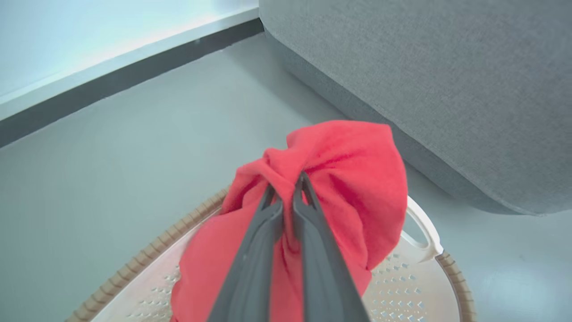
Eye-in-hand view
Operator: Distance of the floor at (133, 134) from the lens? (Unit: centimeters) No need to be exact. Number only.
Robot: 34
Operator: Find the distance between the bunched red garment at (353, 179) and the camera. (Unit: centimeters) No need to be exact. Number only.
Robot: 12
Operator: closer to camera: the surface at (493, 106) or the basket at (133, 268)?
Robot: basket at (133, 268)
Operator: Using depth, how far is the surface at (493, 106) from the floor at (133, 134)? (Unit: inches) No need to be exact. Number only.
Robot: 19
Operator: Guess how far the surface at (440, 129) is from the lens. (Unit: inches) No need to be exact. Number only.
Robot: 11
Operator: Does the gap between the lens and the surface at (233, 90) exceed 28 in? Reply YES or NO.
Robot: NO.
